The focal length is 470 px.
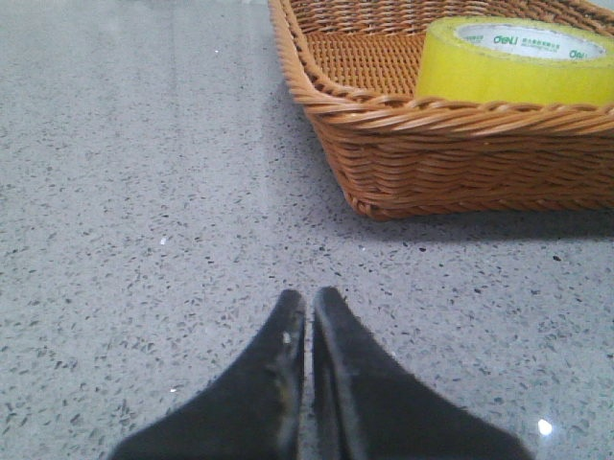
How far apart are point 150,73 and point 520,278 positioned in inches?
11.96

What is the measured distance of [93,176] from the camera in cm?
24.5

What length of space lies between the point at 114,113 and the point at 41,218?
4.56 inches

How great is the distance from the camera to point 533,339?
6.77 inches

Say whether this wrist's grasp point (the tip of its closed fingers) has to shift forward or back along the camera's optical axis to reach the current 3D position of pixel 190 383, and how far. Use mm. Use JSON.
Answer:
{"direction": "forward", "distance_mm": 33}

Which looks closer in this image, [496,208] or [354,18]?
[496,208]

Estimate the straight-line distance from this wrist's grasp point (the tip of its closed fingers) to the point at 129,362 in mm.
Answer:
71

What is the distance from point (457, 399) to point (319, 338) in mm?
81

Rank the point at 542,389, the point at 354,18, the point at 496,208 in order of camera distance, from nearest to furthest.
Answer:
the point at 542,389 < the point at 496,208 < the point at 354,18

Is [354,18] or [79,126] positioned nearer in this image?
[79,126]

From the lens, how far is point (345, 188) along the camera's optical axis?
223mm

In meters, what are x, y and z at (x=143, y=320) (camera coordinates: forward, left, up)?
(0.169, 0.058, -0.039)

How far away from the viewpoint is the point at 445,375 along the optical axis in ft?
0.517

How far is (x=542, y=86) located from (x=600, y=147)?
0.053 m

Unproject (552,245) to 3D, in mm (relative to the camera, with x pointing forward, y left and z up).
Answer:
(217, -111, -16)

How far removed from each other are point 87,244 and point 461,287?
156mm

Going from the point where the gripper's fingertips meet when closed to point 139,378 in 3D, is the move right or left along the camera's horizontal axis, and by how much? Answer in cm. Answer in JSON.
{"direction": "left", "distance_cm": 5.3}

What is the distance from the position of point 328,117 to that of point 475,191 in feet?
0.270

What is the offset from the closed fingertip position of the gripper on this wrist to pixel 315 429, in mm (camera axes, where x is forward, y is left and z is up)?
(24, -3, -32)

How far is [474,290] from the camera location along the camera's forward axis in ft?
0.625

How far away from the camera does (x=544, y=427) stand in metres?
0.144

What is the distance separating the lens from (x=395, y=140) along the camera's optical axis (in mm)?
175

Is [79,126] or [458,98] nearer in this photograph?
[458,98]

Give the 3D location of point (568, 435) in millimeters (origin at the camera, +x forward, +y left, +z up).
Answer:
(143, -78, -67)

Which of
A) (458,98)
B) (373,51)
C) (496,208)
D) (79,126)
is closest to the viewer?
(496,208)

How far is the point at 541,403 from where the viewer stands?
0.494ft

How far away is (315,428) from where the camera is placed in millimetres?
141
